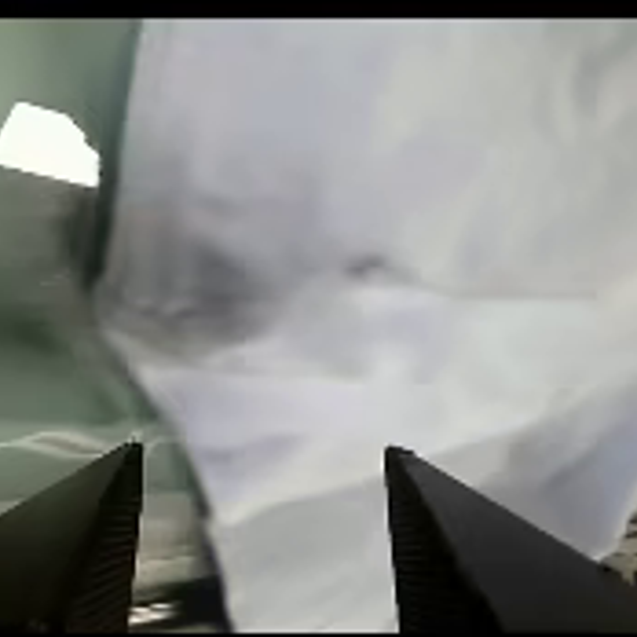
The estimated depth of the surface at (126, 181) from the camera is 5.4 inches.
Seen from the camera, the surface at (510, 188) lies at a depth of 7.4 inches.
In this photo, of the surface at (122, 206) and the surface at (426, 261), the more distant one is the surface at (426, 261).
